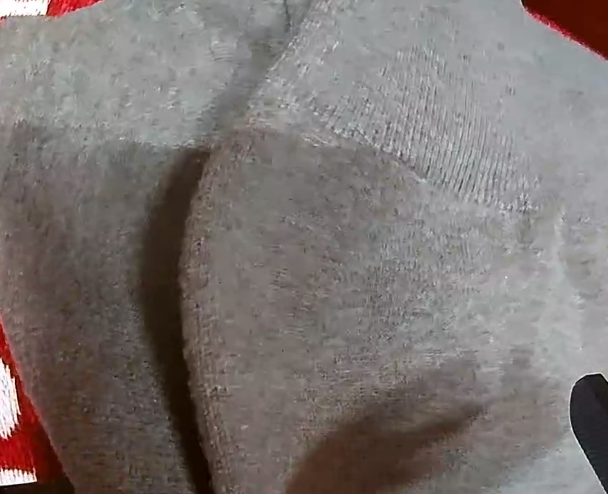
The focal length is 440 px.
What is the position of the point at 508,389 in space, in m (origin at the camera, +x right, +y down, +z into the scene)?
(0.066, 0.048, 0.128)

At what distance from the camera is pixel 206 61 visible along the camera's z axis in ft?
0.39

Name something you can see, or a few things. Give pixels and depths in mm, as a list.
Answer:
- folded grey knit garment (361, 265): 120 mm

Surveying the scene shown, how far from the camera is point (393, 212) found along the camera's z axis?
0.411ft

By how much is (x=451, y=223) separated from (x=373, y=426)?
0.07 m

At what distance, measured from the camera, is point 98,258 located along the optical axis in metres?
0.10

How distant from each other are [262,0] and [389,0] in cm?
4.4

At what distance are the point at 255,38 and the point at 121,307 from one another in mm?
86

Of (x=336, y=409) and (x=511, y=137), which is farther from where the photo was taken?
(x=511, y=137)

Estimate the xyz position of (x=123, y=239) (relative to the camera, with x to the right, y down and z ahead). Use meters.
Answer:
(-0.045, -0.002, 0.103)

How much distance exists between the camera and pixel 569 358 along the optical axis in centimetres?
14.0

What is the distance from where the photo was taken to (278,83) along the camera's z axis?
0.388 feet

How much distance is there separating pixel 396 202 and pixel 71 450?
111mm

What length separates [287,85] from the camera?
0.390 feet

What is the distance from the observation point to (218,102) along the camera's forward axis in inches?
4.67

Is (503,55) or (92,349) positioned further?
(503,55)

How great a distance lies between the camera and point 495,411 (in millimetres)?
124

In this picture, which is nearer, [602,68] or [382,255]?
[382,255]
